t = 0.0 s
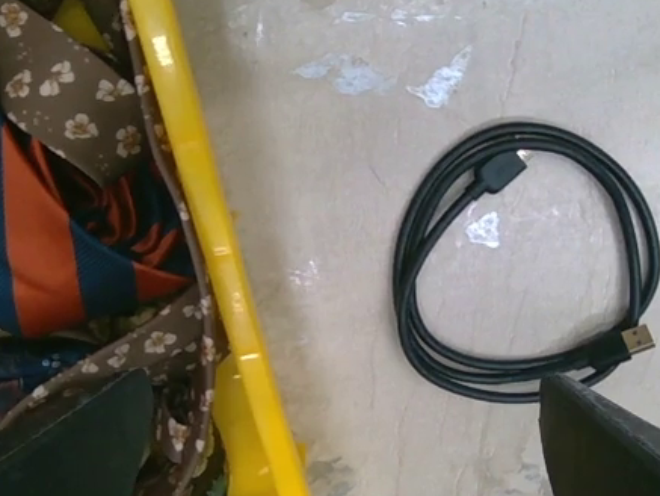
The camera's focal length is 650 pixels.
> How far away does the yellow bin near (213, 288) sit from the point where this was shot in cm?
Around 24.2 cm
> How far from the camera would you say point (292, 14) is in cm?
Around 27.2 cm
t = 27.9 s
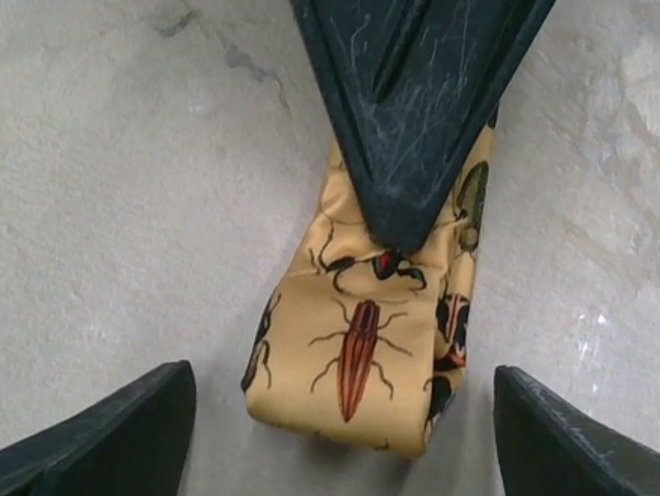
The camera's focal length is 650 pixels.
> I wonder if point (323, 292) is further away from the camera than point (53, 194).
No
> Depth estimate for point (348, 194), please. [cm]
Around 14.9 cm
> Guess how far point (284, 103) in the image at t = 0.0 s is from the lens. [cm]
Around 28.4 cm
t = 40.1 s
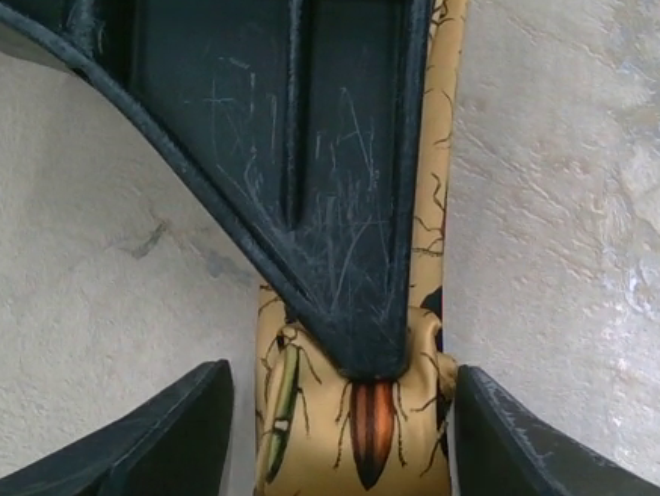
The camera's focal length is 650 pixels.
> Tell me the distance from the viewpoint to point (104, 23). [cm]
Around 11.7 cm
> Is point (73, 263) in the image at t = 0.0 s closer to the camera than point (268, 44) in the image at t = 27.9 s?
No
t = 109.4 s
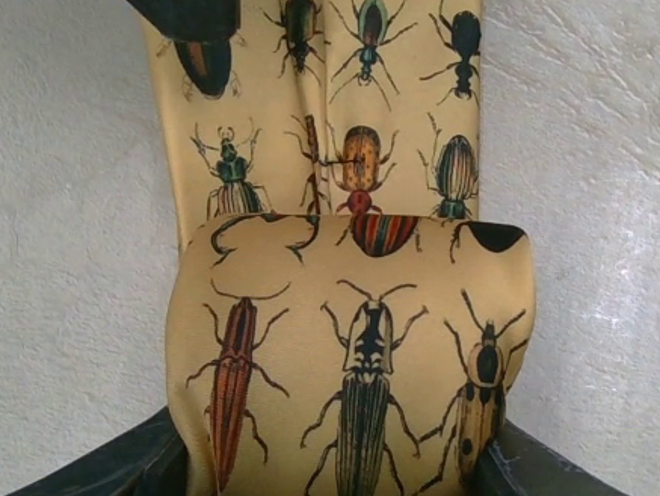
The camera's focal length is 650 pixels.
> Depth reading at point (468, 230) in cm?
Around 10.7 cm
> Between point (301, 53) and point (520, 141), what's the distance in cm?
Around 5.8 cm
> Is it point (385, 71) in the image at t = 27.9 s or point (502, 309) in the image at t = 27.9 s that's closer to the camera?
Point (385, 71) in the image at t = 27.9 s
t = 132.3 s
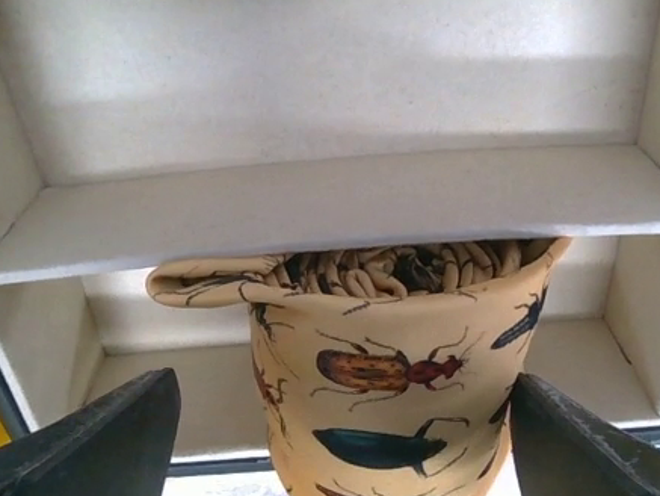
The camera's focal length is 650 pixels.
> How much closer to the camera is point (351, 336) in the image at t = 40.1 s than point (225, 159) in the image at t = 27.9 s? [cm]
5.4 cm
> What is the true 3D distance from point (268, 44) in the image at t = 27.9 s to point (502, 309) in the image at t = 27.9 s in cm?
Around 9.7 cm
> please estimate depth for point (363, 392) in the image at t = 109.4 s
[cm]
Around 9.7 cm
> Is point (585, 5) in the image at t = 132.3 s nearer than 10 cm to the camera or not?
No
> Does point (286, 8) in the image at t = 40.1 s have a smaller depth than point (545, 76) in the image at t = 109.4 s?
Yes
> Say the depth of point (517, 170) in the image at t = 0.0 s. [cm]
Around 28.7 cm
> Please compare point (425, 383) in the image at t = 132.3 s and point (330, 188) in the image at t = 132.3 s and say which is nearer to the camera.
Point (425, 383) in the image at t = 132.3 s
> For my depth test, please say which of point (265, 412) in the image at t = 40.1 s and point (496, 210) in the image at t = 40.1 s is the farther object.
Point (496, 210) in the image at t = 40.1 s
